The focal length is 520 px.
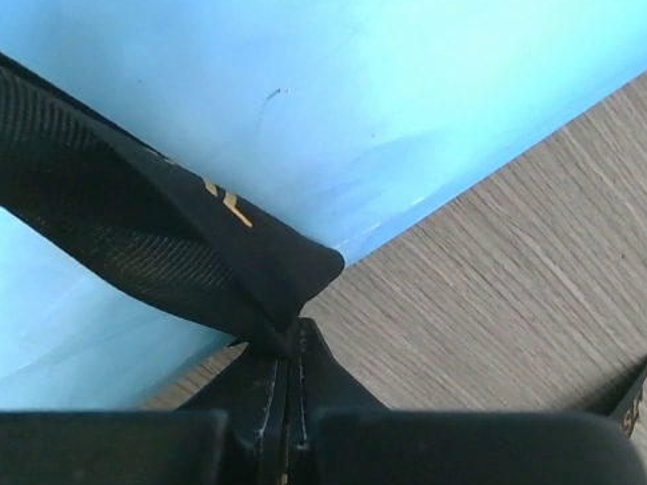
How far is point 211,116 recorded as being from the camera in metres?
0.14

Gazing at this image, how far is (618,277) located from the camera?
193 millimetres

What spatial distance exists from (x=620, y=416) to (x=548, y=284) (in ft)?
0.21

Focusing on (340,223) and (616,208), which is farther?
(616,208)

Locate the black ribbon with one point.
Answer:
(71, 176)

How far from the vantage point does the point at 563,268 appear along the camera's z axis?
0.604ft

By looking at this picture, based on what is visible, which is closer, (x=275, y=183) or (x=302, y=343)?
(x=302, y=343)

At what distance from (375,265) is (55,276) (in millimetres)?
90

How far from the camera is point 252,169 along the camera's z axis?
141 mm

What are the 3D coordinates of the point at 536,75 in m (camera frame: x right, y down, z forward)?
(0.066, -0.052, 0.166)

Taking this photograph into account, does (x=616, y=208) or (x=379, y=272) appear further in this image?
(x=616, y=208)

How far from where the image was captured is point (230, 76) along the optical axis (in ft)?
0.45

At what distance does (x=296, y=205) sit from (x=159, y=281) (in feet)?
0.14

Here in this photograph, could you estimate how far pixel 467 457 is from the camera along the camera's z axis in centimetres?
3.2

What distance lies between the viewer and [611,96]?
7.18 inches

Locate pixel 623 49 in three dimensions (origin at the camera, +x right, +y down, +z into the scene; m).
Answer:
(0.099, -0.063, 0.179)

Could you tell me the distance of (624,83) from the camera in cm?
18.4
